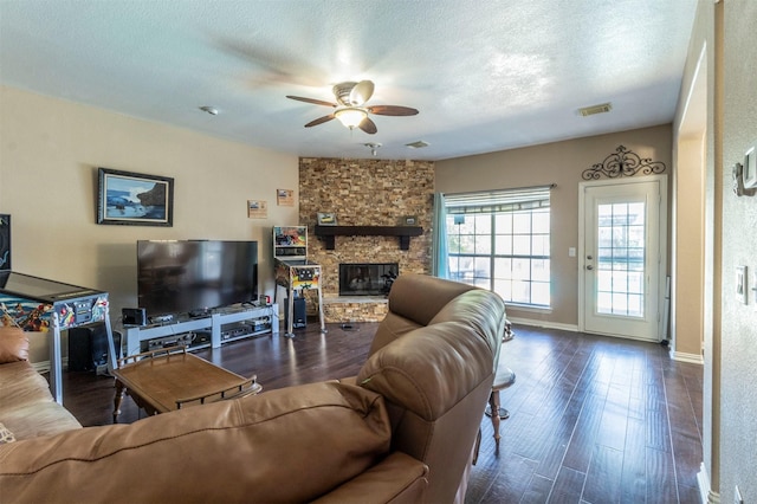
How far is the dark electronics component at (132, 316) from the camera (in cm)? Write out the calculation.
Edges: (121, 316), (146, 316)
True size ~ 24.4 cm
Size in pixels = 146 - 121 = 25 px
Focal length ~ 360 px
Depth = focal length * true size / size in pixels = 360 * 24.4 / 25 = 351.4 cm
